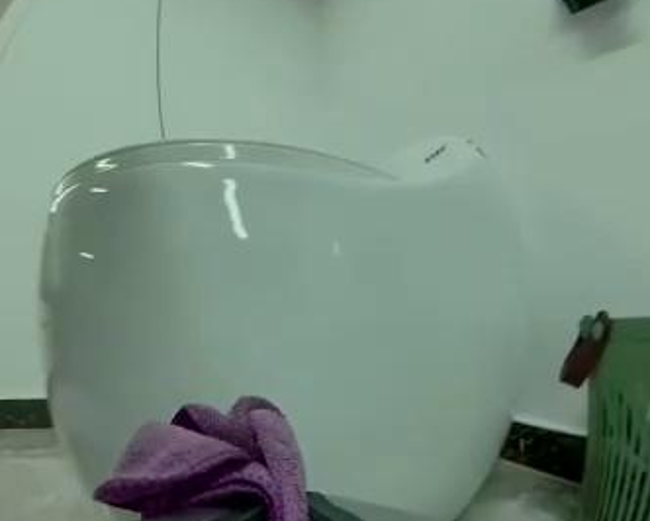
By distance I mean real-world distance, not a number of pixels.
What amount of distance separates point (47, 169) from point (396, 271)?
3.861 feet

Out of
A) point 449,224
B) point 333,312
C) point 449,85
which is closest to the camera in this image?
point 333,312

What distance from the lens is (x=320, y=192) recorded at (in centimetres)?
21.9

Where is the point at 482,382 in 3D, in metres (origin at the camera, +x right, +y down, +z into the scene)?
(0.168, 0.118, 0.274)

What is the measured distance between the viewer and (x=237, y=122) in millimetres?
1189

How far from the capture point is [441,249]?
266 mm

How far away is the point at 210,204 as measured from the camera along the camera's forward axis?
0.622 ft

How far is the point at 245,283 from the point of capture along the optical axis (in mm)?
190

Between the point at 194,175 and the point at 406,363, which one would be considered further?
the point at 406,363

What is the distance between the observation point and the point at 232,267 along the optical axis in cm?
18.9

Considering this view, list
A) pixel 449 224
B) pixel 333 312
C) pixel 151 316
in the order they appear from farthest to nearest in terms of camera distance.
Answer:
pixel 449 224 > pixel 333 312 > pixel 151 316

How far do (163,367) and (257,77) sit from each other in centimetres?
146.4

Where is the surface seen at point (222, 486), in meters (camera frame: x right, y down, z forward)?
(-0.033, 0.074, 0.075)

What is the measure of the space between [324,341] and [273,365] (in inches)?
1.59

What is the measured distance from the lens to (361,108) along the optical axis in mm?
1231

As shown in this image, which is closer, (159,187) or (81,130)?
(159,187)

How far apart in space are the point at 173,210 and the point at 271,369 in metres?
0.125

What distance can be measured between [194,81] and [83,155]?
0.548m

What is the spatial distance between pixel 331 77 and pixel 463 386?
1585 millimetres

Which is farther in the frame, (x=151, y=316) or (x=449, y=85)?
(x=449, y=85)

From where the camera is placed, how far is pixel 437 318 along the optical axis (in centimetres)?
25.1

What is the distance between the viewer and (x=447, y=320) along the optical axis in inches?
10.11

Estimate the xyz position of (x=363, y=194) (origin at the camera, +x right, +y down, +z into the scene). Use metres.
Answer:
(0.029, -0.051, 0.235)
